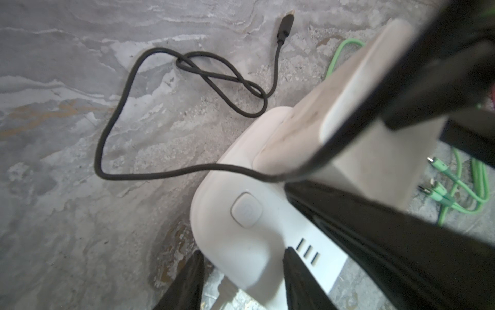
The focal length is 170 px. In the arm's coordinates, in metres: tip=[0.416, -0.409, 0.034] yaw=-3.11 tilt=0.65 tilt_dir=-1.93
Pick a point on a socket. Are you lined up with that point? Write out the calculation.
Socket: at (222, 241)
Going straight down, the gripper lands at: (241, 258)
Error right in the picture ≈ -0.011 m
Error up in the picture ≈ 0.010 m
Picture right, in the arm's axes = (cos(yaw), sin(yaw)) = (cos(-3.11), sin(-3.11)) = (-1.000, -0.032)
Picture up, in the arm's axes = (-sin(yaw), cos(yaw)) = (0.032, -1.000)
Move = error right · picture right + error up · picture up = -0.011 · (-1.000, -0.032) + 0.010 · (0.032, -1.000) = (0.011, -0.010) m
New position = tip + move = (0.416, -0.409) + (0.011, -0.010) = (0.427, -0.419) m
Distance to move = √(0.011² + (-0.010)²) = 0.015 m
Lined up (within 0.02 m)? 0.015 < 0.02, so yes
